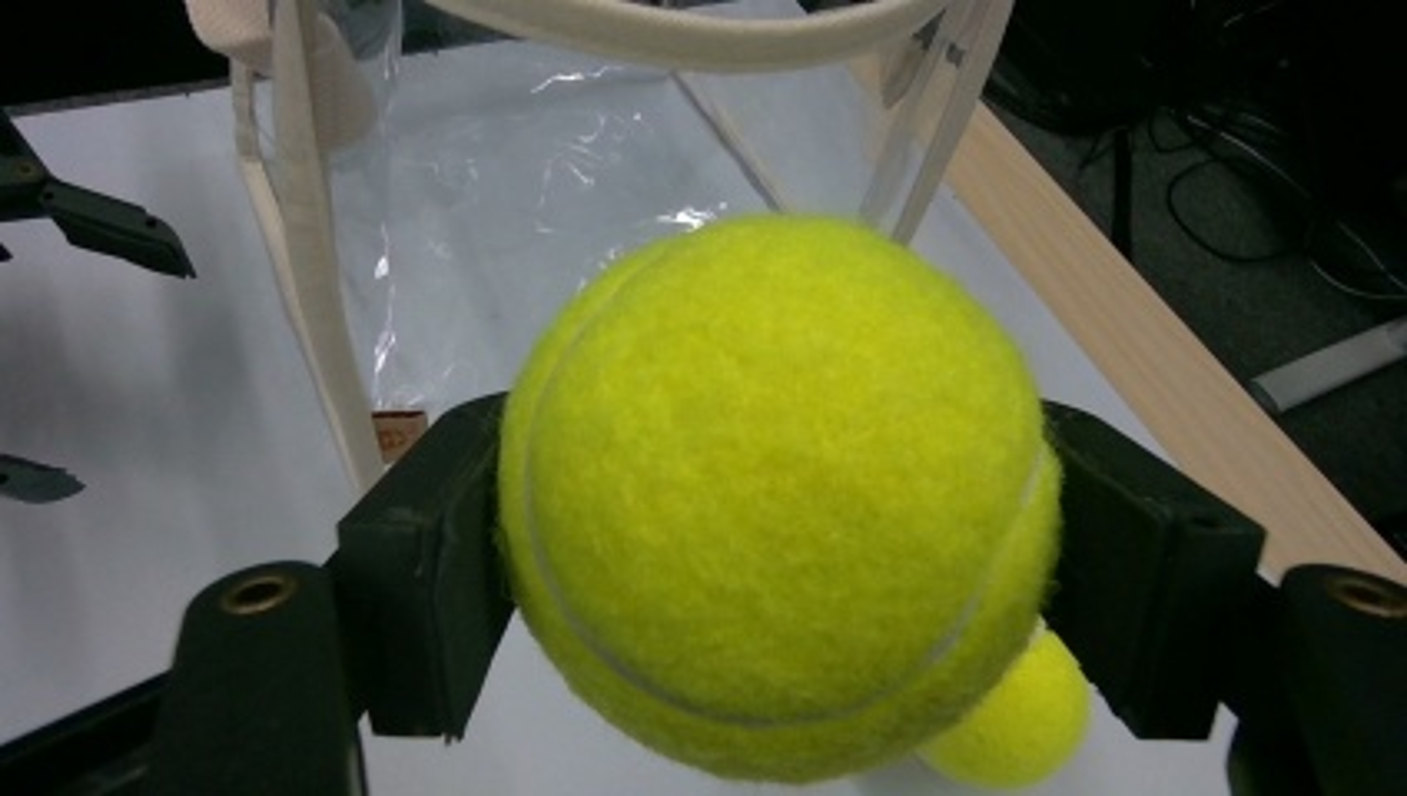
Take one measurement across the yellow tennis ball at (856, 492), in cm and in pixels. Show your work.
Physical size ≈ 6.3 cm
Opposite edges: (498, 522), (1060, 475)
Size in the image = √((1060 − 498)² + (522 − 475)²) = 564 px
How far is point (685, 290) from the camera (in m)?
0.074
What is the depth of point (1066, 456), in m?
0.084
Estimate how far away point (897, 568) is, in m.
0.066
